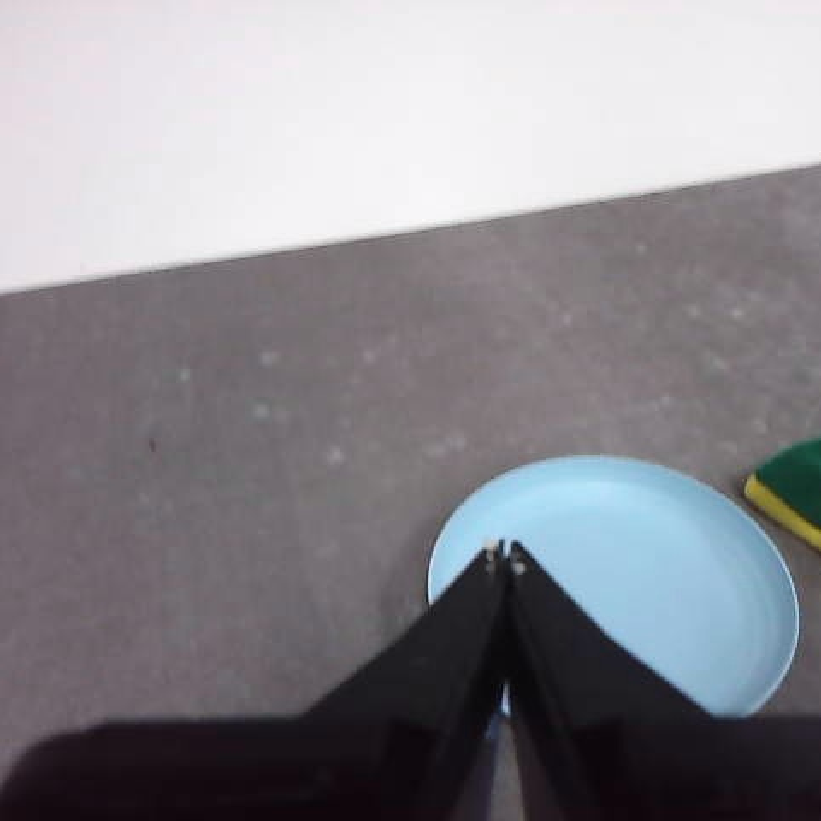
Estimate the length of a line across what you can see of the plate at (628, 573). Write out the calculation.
Actual size ≈ 20.0 cm
Edges: (464, 502), (799, 632)
Size in pixels = √((799 − 464)² + (632 − 502)²) = 359 px
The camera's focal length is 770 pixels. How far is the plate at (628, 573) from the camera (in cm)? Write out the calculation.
Distance = focal length × actual size ÷ size in pixels = 770 × 20.0 ÷ 359 = 42.9 cm
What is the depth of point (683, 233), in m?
0.844
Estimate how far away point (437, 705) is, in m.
0.081
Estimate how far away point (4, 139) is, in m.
0.651
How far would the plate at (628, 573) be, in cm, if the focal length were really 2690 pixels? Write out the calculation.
Distance = focal length × actual size ÷ size in pixels = 2690 × 20.0 ÷ 359 = 149.9 cm
